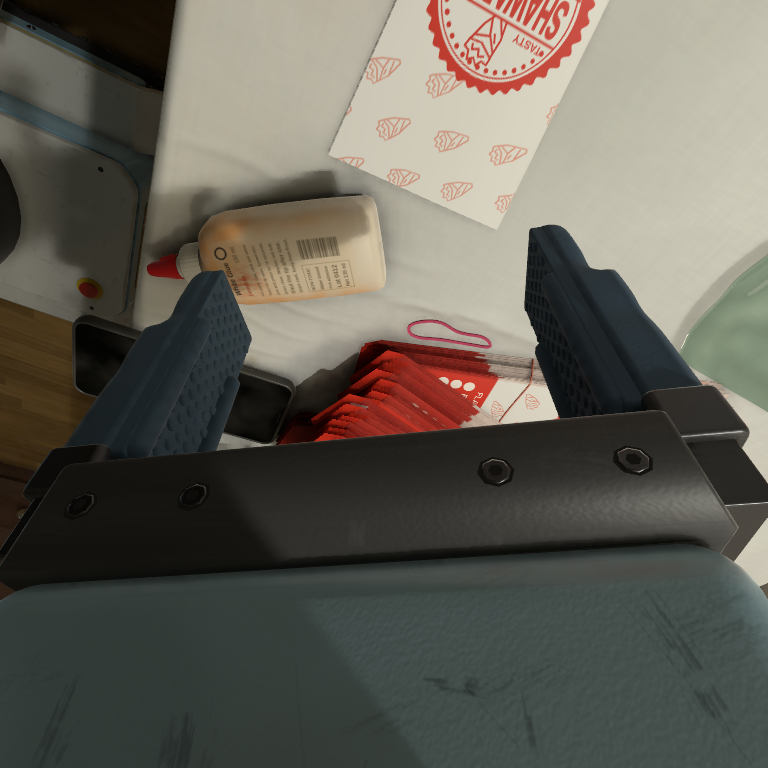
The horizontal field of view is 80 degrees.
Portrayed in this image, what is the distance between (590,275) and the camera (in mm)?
110

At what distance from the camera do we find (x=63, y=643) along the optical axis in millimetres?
52

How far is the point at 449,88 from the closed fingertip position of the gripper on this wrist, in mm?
145

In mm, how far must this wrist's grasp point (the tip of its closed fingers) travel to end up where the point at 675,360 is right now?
90

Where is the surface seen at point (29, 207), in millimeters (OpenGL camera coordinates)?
(-613, 305, -790)

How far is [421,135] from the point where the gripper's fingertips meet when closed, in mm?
140

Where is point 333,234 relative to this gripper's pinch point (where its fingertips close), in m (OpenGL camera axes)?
(-0.026, 0.051, -0.101)

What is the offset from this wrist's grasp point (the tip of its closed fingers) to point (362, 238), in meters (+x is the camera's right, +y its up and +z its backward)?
(-0.010, 0.049, -0.102)

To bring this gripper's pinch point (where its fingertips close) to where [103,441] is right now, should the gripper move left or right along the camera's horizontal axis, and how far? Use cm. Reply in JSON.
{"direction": "left", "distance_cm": 5.4}

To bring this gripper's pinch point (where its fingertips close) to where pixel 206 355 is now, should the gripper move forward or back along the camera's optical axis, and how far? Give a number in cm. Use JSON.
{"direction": "back", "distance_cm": 2.3}

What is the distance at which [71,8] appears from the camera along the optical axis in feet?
2.531

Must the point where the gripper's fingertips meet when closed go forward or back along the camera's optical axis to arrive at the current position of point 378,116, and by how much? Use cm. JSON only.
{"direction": "forward", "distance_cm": 8.8}

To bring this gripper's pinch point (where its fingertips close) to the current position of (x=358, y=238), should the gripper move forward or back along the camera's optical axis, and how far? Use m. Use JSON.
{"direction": "forward", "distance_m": 0.102}

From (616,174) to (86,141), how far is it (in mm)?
830

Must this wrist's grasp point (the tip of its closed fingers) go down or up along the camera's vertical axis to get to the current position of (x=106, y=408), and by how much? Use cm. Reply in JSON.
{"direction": "down", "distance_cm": 3.7}

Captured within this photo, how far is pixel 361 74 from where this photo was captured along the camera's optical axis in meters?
0.228

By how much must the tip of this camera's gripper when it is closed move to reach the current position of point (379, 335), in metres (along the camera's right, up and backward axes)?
(-0.001, 0.004, -0.185)

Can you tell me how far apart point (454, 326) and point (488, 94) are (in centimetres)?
14.4

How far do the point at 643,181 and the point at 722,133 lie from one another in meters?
0.041

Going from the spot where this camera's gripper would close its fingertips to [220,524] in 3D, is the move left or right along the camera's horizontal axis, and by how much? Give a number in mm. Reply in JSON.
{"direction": "left", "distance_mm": 20}
